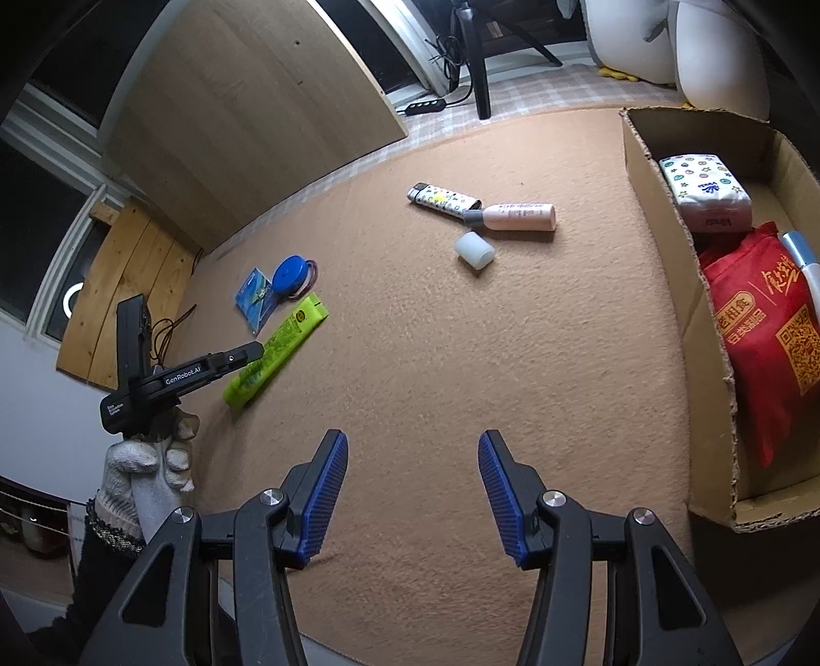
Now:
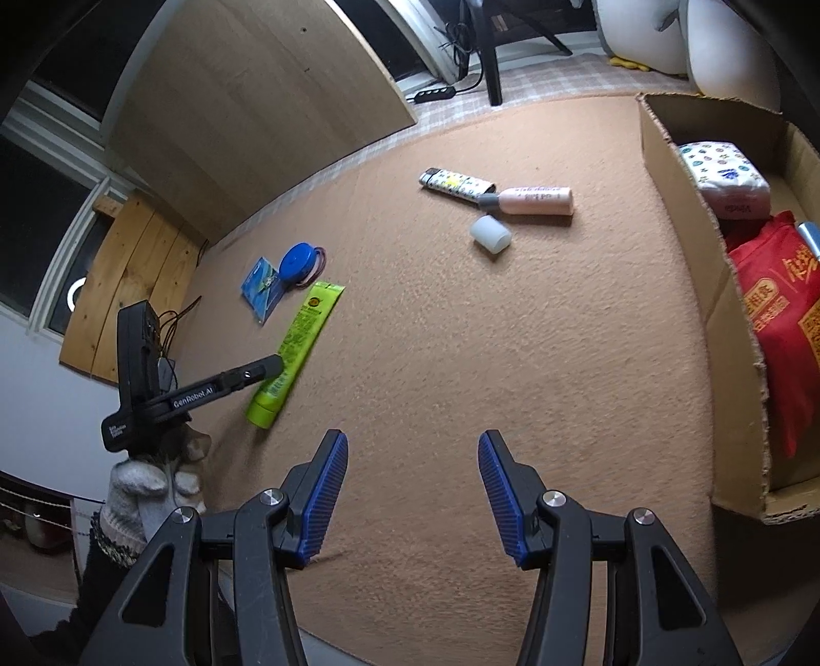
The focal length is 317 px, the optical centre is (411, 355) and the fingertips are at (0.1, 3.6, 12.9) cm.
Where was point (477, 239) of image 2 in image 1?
[461, 255]
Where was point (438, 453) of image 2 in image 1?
[423, 461]
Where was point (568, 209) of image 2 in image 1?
[550, 225]
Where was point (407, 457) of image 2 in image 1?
[393, 465]
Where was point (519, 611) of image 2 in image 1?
[501, 612]
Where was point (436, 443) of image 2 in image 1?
[421, 452]
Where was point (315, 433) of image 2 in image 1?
[307, 441]
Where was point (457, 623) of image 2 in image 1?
[442, 623]
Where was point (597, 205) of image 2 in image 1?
[579, 220]
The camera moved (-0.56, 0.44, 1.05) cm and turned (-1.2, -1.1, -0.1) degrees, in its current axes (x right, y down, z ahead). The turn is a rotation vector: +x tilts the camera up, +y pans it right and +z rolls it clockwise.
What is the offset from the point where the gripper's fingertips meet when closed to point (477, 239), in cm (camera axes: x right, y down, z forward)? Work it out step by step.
Match in image 1: (461, 255)
Lens distortion: small
With the camera's turn undone = (461, 255) rotated by (1.2, 1.1, 0.1) degrees = (468, 247)
Disparity in x = 468 - 477 = -9 px, too small to triangulate
Depth by eye ≈ 22.1 cm
Right of the camera ≈ 4.9 cm
Down from the camera ≈ -8.6 cm
From the fingertips = (right, down, depth) - fingertips = (4.9, -8.6, 22.1) - (0.1, 3.6, 12.9) = (4.8, -12.2, 9.2) cm
If I closed now, would that point be between the fingertips? no
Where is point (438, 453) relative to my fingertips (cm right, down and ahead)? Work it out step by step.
Match in image 1: (423, 461)
Lens distortion: small
With the camera's turn undone = (423, 461) rotated by (1.2, 1.1, 0.1) degrees = (429, 454)
Disparity in x = 429 - 438 = -9 px, too small to triangulate
Depth by eye ≈ 19.2 cm
Right of the camera ≈ 1.7 cm
Down from the camera ≈ 6.1 cm
From the fingertips = (right, down, depth) - fingertips = (1.7, 6.1, 19.2) - (0.1, 3.6, 12.9) = (1.6, 2.5, 6.3) cm
If I closed now, would that point be between the fingertips? no
